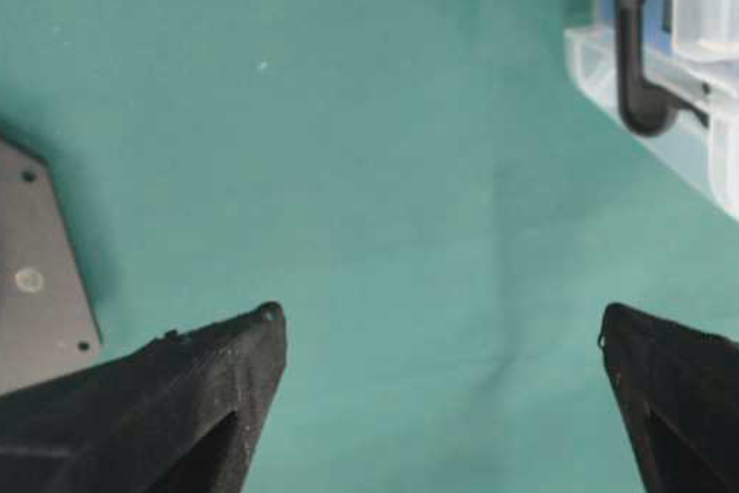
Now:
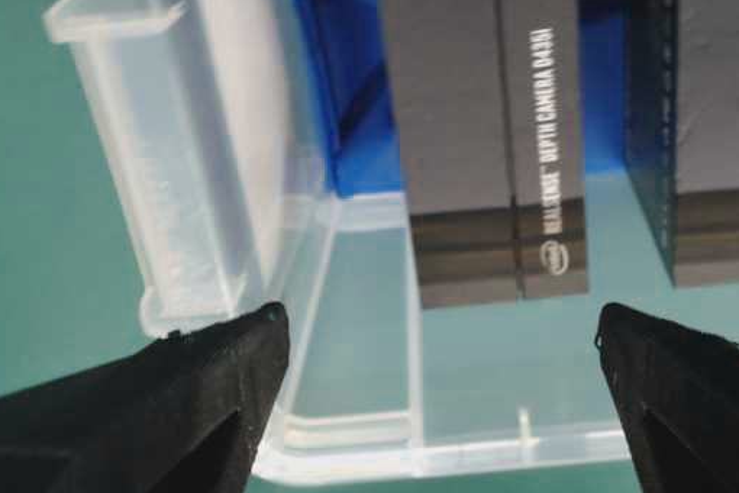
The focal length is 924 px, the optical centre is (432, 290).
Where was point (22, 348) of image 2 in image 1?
[272, 262]
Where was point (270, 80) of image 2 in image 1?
out of view
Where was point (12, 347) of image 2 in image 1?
[262, 262]
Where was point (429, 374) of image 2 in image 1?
out of view
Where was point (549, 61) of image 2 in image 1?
out of view
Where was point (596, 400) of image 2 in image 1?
out of view
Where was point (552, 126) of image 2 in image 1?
out of view
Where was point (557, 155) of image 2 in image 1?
out of view
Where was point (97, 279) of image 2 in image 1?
[359, 179]
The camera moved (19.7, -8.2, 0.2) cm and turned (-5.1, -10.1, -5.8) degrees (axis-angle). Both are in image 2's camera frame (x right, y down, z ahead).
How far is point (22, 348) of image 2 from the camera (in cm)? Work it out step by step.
Match in image 1: (272, 262)
Lens distortion: small
Without the rotation = (272, 262) rotated by (5.1, 10.1, 5.8) degrees = (443, 172)
Disparity in x = 443 - 22 = 421 px
Pixels from centre = 443 - 432 = 11 px
Depth = (focal length * move right - pixels from centre * move ahead) / disparity = (924 * 19.7 - 11 * 0.2) / 421 = (18202.8 - 2.2) / 421 = 18200.6 / 421 = 43.2 cm
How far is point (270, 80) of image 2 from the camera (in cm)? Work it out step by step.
Match in image 1: out of view, so can't triangulate
Estimated depth: about 26.6 cm
